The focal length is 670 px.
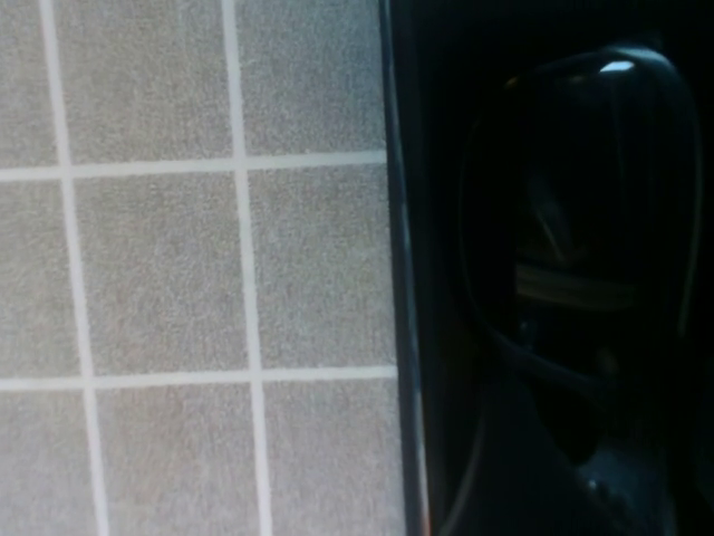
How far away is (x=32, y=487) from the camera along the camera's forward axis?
0.164 m

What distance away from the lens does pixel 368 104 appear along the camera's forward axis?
142 millimetres

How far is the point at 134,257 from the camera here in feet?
0.500

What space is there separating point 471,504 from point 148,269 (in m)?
0.103

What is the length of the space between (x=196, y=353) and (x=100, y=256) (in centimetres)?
3.1

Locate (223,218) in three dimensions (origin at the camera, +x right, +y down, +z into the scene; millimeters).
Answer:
(-28, -13, 150)

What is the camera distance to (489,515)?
0.069m

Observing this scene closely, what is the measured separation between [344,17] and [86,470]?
0.120 metres

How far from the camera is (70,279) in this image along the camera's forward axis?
15.5cm

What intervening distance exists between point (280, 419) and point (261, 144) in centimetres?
6.3

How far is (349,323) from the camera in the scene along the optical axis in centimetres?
15.2

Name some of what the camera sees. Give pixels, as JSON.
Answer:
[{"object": "case wall", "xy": [399, 278]}, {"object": "dark lens", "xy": [581, 202]}]

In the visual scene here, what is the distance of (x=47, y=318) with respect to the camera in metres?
0.157

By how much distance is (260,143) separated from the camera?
146mm

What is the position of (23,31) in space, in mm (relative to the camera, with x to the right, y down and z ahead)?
(-69, -52, 145)
